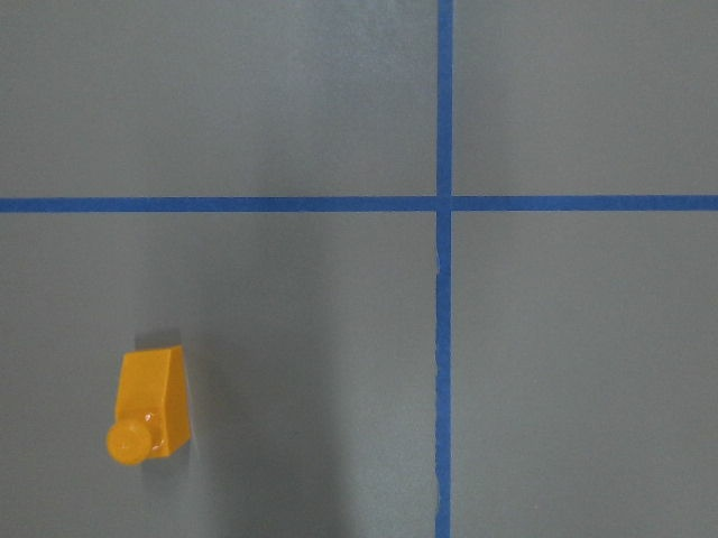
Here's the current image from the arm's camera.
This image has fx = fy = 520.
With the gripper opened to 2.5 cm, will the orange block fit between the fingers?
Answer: no
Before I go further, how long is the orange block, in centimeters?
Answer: 6.6
